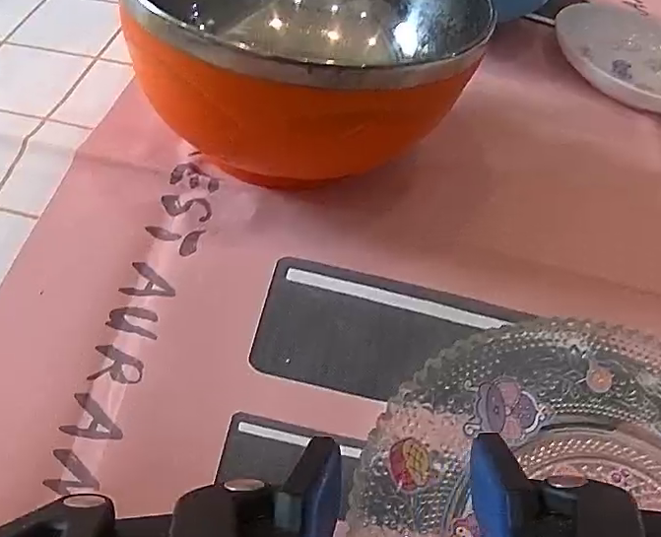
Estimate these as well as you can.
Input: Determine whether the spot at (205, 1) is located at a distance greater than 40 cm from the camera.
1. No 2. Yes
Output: 1.
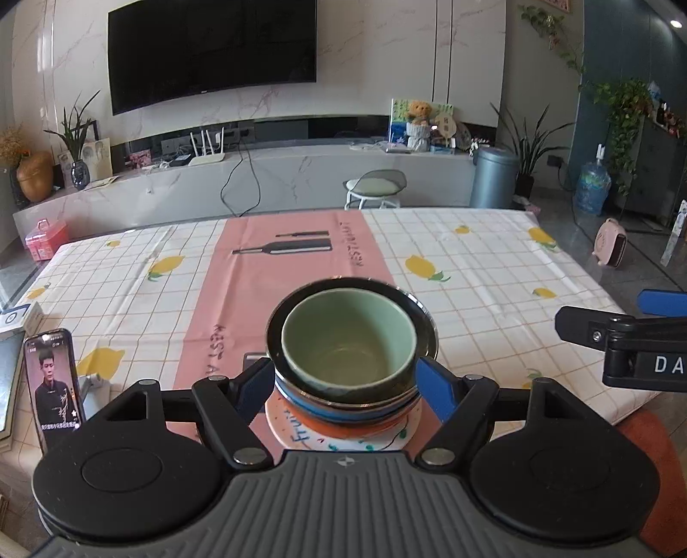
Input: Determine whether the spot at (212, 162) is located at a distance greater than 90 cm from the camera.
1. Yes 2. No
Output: 1.
